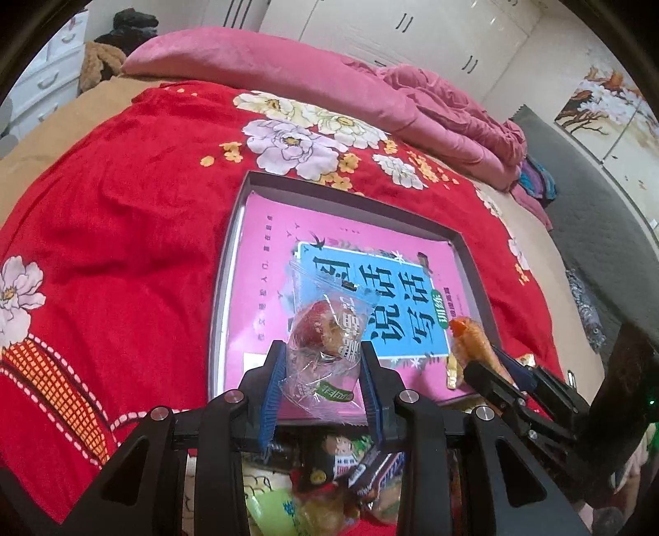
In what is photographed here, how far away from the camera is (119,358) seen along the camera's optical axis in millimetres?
124

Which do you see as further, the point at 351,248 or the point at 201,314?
the point at 351,248

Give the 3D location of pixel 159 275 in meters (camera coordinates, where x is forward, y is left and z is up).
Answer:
(0.179, 0.137, 0.006)

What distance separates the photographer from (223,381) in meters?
0.159

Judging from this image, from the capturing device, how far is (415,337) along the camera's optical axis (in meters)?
0.242

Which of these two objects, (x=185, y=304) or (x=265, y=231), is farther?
(x=265, y=231)

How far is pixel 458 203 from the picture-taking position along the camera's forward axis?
0.438 m

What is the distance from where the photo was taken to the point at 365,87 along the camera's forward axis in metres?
0.501

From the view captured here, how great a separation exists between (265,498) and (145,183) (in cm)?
29.4

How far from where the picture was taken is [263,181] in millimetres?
248

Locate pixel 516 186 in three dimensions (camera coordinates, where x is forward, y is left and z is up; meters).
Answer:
(1.014, -1.041, 0.520)

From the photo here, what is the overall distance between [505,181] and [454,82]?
195.1 cm

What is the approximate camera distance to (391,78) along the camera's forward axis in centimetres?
70.3

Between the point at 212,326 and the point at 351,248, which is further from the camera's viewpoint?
the point at 351,248

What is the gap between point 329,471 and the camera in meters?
0.137

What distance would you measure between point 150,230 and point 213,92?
1.187 feet

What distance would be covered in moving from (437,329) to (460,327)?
0.365 ft

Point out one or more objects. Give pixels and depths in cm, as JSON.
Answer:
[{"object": "red date snack", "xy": [325, 330], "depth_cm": 10.7}, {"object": "shallow grey box", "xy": [350, 198], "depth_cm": 28.2}, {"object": "red floral blanket", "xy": [124, 215], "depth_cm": 17.8}]
